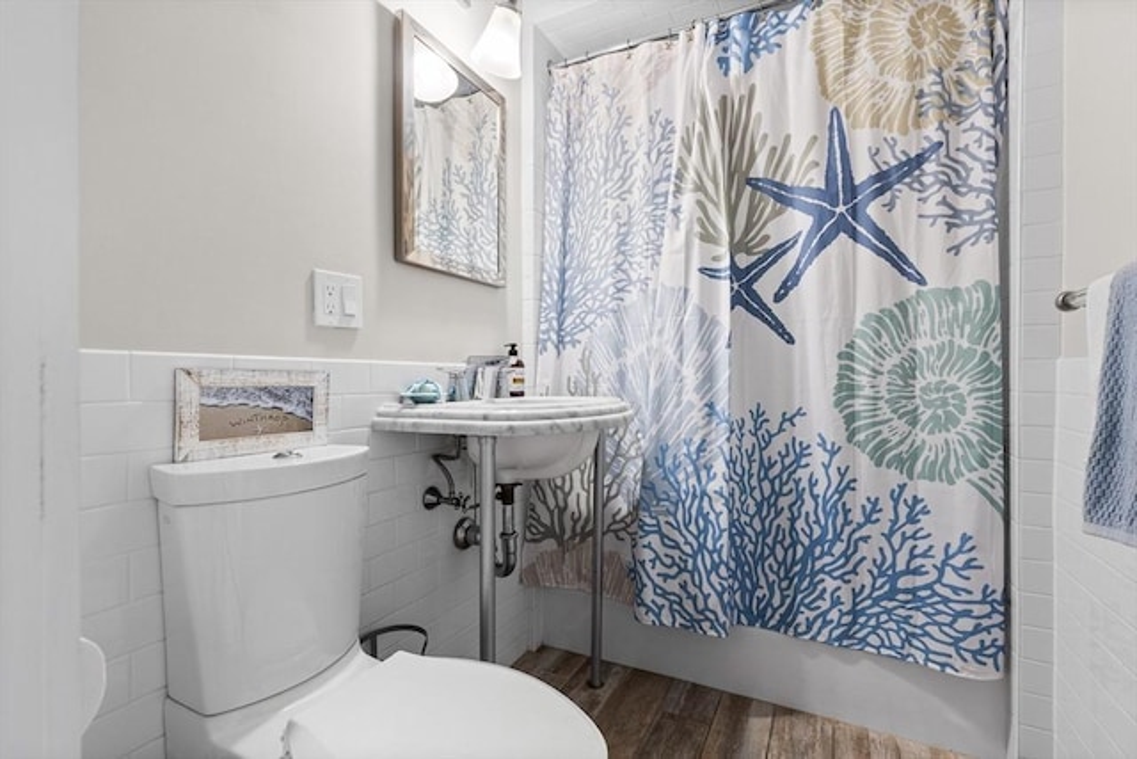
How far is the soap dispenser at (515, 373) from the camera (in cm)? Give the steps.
Edge pixels: (514, 343), (515, 397)
Real span ≈ 16.4 cm
Span in pixels = √((515 − 514)² + (397 − 343)²) = 54 px
Focal length ≈ 550 px
Depth = focal length × real span ÷ span in pixels = 550 × 16.4 ÷ 54 = 167.0 cm
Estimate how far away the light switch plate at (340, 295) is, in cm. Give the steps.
Edge pixels: (337, 272), (337, 328)
Real span ≈ 12.2 cm
Span in pixels = 328 − 272 = 56 px
Depth = focal length × real span ÷ span in pixels = 550 × 12.2 ÷ 56 = 119.8 cm
